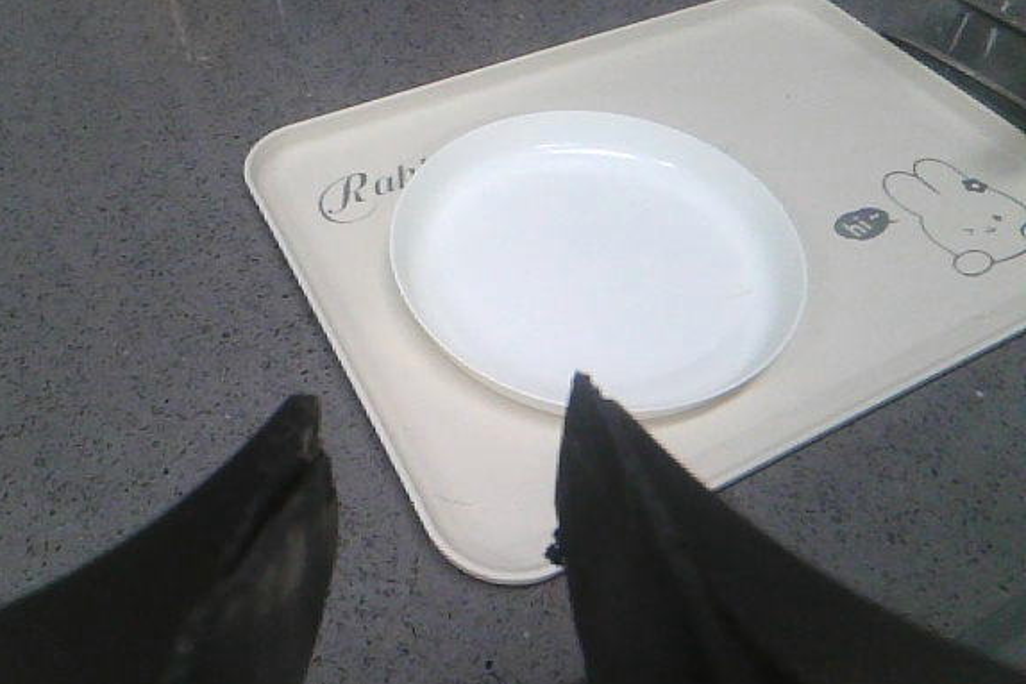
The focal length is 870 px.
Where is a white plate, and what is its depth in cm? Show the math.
Position in the image: (599, 243)
Endpoints: (389, 253), (805, 271)
Span in pixels = √((805 - 389)² + (271 - 253)²) = 416 px
Actual span ≈ 18.4 cm
Depth = focal length × actual span / span in pixels = 870 × 18.4 / 416 = 38.5 cm
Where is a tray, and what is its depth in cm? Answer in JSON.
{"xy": [892, 172], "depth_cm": 45.4}
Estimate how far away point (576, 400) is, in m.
0.123
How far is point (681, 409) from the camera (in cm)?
34.6
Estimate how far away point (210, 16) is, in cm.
54.7
